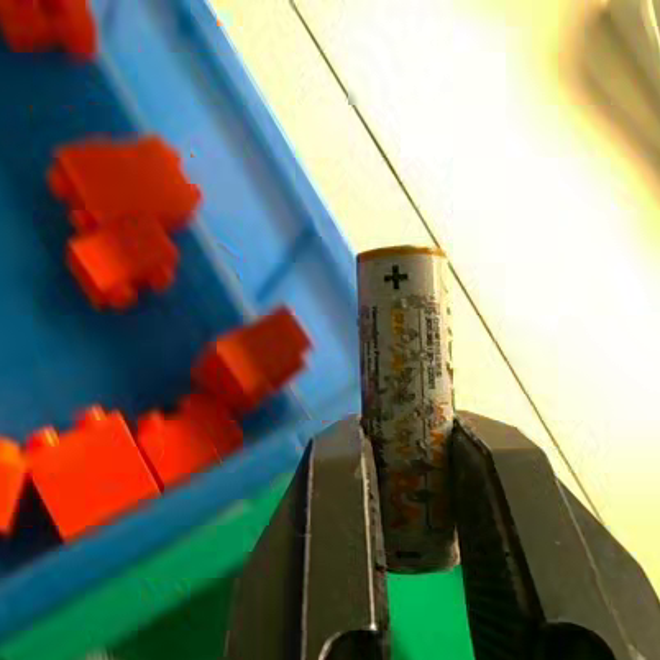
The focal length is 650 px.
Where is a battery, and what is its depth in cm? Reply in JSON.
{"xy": [404, 299], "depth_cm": 9.5}
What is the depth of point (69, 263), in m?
0.208
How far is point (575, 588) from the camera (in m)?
0.062
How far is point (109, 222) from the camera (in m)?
0.208
